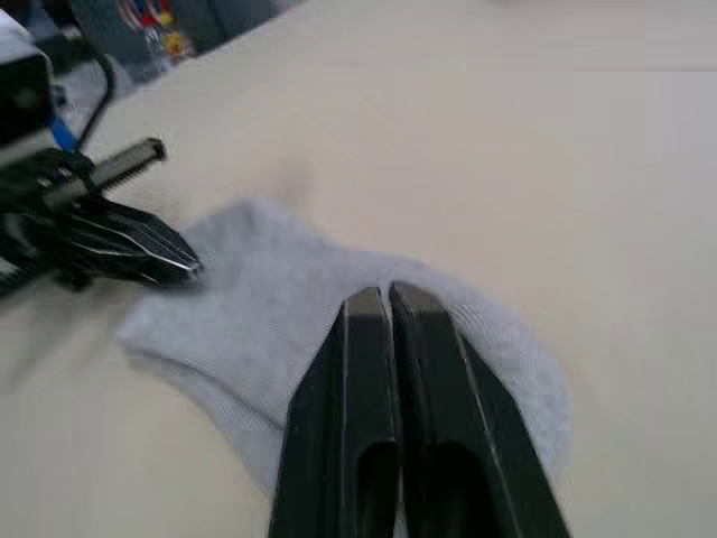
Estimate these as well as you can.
Please verify whether the lens is less than 84 mm from pixel (206,368). -> No.
farther from camera: pixel (184,381) or pixel (288,469)? -> Pixel (184,381).
What distance is pixel (390,365) from the camera at? Roughly is fine. -> 68 mm.
Depth reading at pixel (409,407)? Roughly is fine. -> 63 mm.
distance camera pixel (287,428)
Roughly is fine. -> 63 mm.
